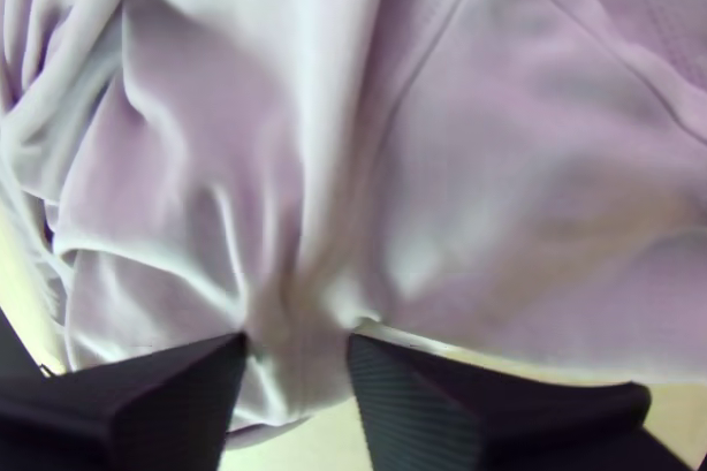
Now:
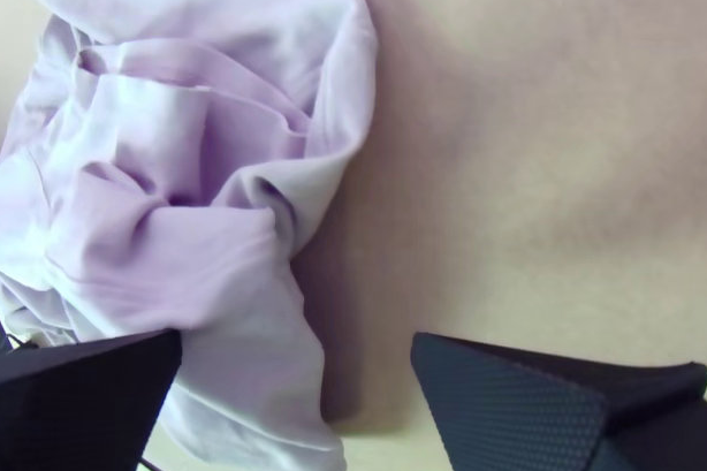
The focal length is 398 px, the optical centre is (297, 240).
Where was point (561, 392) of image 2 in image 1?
on the gripper
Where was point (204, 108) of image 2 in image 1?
out of view
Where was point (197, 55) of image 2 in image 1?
out of view
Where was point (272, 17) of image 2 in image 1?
out of view
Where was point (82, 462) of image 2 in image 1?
on the gripper
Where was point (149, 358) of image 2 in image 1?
on the gripper
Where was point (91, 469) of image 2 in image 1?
on the gripper
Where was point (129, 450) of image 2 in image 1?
on the gripper
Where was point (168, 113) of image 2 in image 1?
out of view
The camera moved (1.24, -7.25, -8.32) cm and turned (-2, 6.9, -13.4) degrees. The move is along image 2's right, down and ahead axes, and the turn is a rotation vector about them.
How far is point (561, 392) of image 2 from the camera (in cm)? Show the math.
In image 1: it moves with the camera, so can't triangulate
Estimated depth ≈ 4.8 cm
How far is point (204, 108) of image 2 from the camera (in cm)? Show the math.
In image 1: out of view, so can't triangulate
Estimated depth ≈ 12.4 cm
